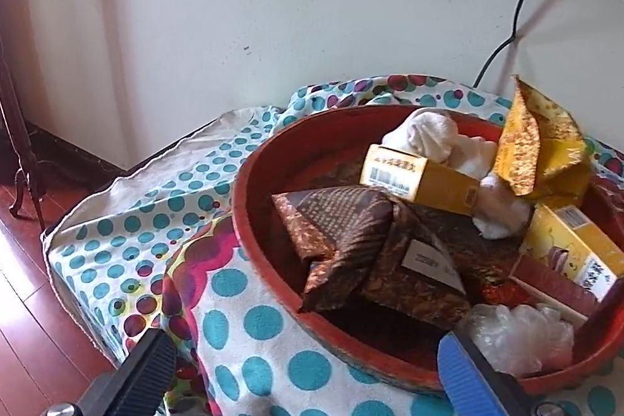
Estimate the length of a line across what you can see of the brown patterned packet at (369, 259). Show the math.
Actual size ≈ 5.8 cm
Opposite edges: (365, 298), (378, 190)
Apparent size = sqrt((378 - 365)^2 + (298 - 190)^2) = 109 px
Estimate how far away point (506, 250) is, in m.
0.279
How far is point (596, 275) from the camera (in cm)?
20.3
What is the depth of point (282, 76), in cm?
71.3
